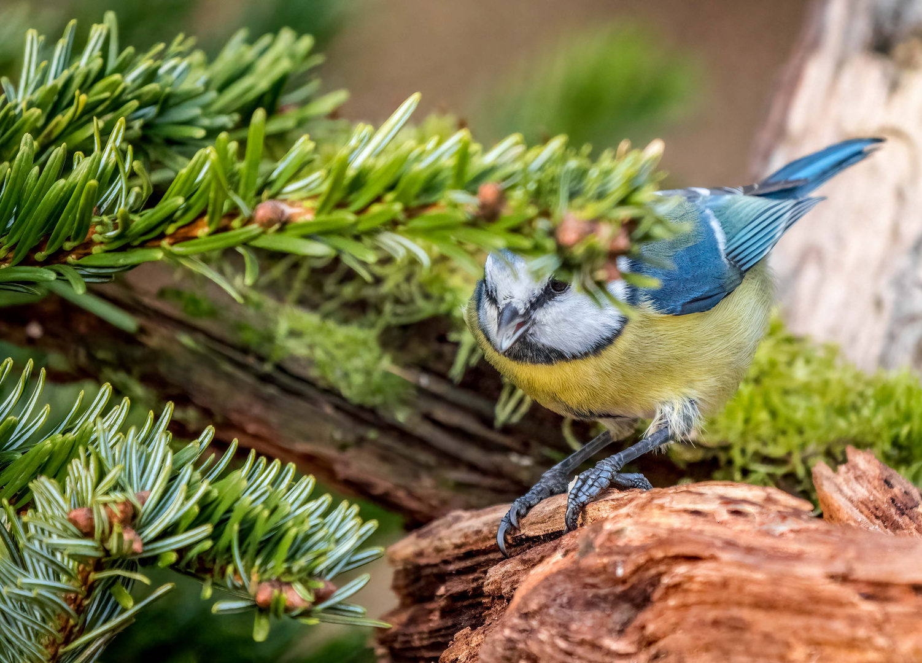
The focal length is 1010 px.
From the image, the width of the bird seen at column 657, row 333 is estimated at 54 mm.
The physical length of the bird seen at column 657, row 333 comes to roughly 112 mm.
